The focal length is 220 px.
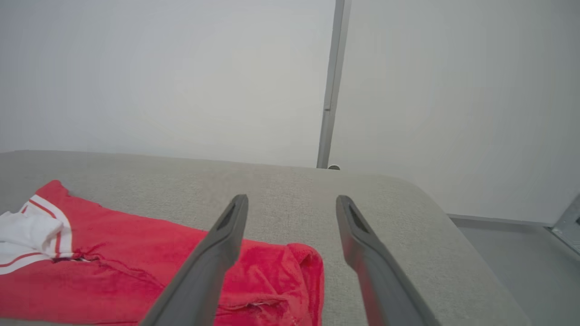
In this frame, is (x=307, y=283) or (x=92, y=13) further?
(x=92, y=13)

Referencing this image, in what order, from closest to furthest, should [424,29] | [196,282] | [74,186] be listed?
[196,282]
[74,186]
[424,29]

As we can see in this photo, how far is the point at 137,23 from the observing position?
56.2 centimetres

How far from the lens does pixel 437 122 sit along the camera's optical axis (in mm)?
638

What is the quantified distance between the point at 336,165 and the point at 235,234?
2.208ft

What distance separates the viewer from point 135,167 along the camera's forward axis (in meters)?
0.437

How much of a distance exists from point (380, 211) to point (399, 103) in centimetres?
40.0

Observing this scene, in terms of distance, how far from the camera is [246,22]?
551 millimetres

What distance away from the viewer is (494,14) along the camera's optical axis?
51.0cm

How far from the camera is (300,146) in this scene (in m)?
0.698

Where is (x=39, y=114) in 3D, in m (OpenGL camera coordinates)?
(-0.833, 0.162, -0.707)

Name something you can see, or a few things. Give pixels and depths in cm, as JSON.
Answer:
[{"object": "garment", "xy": [113, 266], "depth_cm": 21.9}]

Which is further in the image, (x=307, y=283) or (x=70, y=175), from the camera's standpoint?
(x=70, y=175)

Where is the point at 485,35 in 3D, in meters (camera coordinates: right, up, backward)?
(0.489, 0.317, -0.532)

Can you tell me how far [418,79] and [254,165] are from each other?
1.623 ft

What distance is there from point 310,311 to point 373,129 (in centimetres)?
57.3

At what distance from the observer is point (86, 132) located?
0.725 meters

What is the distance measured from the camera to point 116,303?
0.650ft
